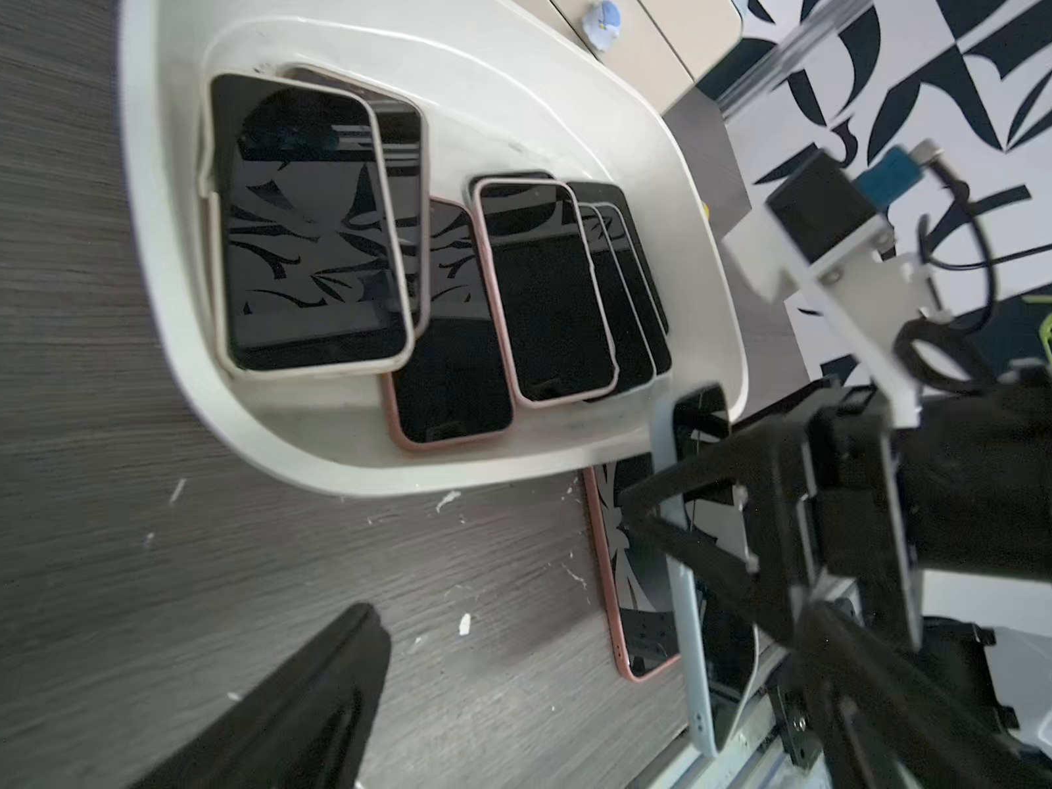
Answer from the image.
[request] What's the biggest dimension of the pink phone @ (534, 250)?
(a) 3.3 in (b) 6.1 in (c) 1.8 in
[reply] (b)
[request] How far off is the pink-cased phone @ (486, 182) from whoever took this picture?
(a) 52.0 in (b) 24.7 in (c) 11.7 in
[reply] (c)
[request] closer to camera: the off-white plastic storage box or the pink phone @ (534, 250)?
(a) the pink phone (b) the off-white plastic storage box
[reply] (a)
